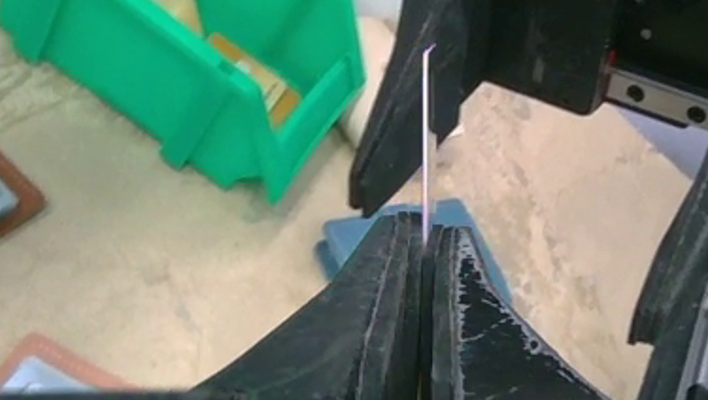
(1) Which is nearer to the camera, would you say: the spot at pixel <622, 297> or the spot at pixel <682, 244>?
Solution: spot at pixel <682, 244>
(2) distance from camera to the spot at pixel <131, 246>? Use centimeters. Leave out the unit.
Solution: 40.4
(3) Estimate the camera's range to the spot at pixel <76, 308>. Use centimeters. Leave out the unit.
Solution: 37.5
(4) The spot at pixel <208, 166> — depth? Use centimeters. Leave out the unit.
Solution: 43.8
